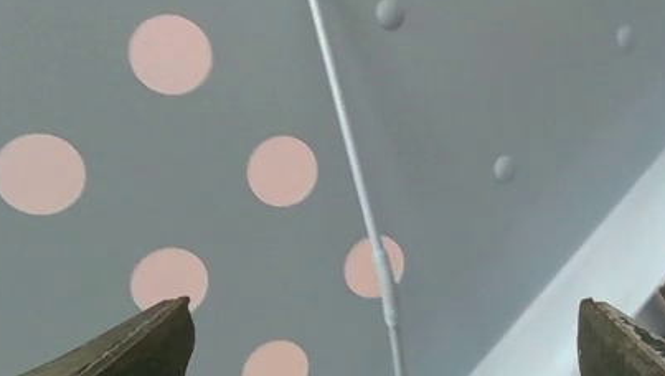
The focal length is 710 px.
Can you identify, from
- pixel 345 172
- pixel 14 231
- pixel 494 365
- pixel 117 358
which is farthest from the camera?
pixel 494 365

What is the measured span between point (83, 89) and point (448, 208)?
0.110 metres

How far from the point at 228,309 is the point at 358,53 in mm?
81

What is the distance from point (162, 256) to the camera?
0.640 ft

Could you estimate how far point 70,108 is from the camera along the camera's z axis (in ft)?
0.591

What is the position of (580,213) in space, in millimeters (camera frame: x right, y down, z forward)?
(88, 9, 244)

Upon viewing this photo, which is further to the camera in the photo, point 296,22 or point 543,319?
point 543,319

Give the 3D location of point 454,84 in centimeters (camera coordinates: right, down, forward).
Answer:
(3.8, -3.2, 21.6)

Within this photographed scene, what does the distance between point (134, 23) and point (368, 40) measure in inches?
2.46

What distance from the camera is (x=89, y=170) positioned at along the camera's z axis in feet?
0.606

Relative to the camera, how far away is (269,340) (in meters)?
0.211

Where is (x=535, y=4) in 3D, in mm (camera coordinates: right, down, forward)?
(65, -59, 221)

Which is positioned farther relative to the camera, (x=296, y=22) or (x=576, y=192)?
(x=576, y=192)

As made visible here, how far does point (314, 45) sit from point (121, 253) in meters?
0.075

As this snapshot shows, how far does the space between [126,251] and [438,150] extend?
0.309ft

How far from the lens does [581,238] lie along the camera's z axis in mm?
247

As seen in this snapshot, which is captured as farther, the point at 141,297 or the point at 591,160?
the point at 591,160

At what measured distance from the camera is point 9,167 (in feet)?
0.586

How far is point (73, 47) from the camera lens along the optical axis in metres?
0.178

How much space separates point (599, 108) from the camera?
23.8 centimetres

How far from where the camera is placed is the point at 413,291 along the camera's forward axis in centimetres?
22.5

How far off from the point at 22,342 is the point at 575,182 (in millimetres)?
175

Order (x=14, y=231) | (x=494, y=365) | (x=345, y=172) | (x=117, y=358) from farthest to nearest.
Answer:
(x=494, y=365), (x=345, y=172), (x=14, y=231), (x=117, y=358)
